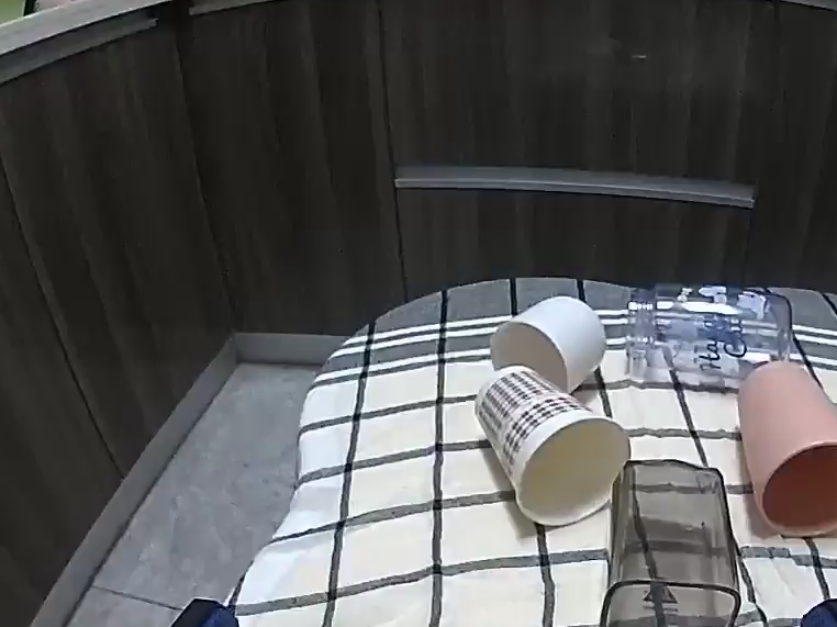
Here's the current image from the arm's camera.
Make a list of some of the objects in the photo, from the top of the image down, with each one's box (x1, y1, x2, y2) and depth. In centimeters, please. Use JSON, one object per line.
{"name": "clear printed glass cup", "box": [626, 284, 793, 389], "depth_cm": 47.9}
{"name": "small white cup", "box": [490, 295, 606, 393], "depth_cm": 45.8}
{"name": "small white cup", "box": [476, 366, 629, 526], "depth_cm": 38.0}

